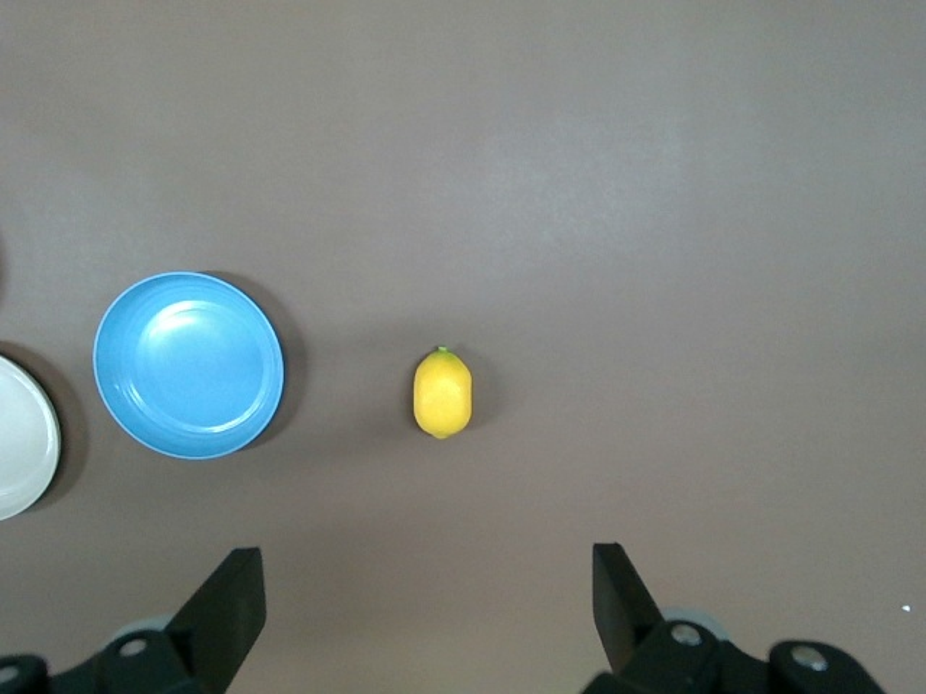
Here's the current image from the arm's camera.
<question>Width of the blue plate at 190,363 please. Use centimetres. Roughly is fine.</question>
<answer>20 cm</answer>
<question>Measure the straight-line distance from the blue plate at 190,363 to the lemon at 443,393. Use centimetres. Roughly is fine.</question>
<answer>28 cm</answer>
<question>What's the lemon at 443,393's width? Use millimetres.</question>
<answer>59 mm</answer>
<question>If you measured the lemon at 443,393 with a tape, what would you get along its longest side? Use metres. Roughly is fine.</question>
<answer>0.09 m</answer>
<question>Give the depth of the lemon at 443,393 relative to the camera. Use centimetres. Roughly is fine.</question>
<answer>54 cm</answer>
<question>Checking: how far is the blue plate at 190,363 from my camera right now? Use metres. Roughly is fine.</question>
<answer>0.60 m</answer>
